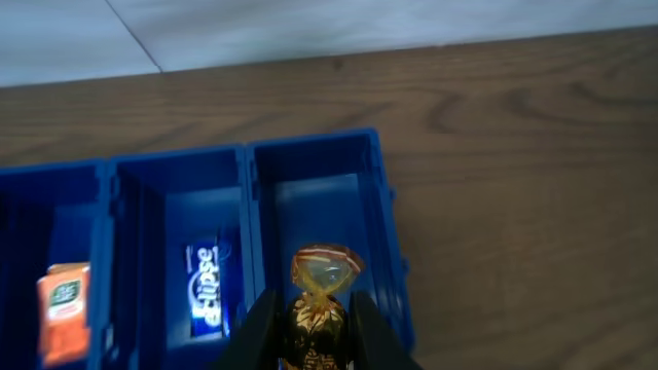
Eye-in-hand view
Looking through the camera, the gold-wrapped candy at (325, 276) is about 3.5 inches away.
In camera coordinates, the spot at pixel (41, 35) has a depth of 11.3 inches.
In the real scene, the spot at pixel (323, 163) and the gold-wrapped candy at (325, 276) are separated by 8.3 inches, point to point.
The spot at pixel (377, 294) sits 11.1 inches from the camera.
In camera coordinates, the spot at pixel (25, 258) has a depth of 10.5 inches.
